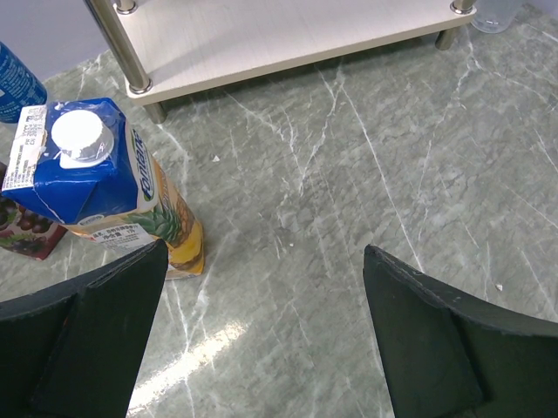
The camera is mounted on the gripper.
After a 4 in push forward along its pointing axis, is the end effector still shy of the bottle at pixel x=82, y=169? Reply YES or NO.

NO

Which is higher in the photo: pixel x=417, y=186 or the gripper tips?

Pixel x=417, y=186

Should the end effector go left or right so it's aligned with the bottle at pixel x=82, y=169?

Left!

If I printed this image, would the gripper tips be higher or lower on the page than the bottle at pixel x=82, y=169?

Lower

